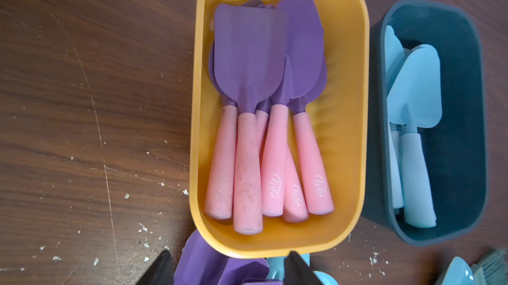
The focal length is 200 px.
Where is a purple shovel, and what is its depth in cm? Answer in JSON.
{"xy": [251, 31], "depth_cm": 20.1}
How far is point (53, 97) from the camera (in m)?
0.182
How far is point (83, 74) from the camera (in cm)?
18.9
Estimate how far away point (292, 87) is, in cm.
21.4
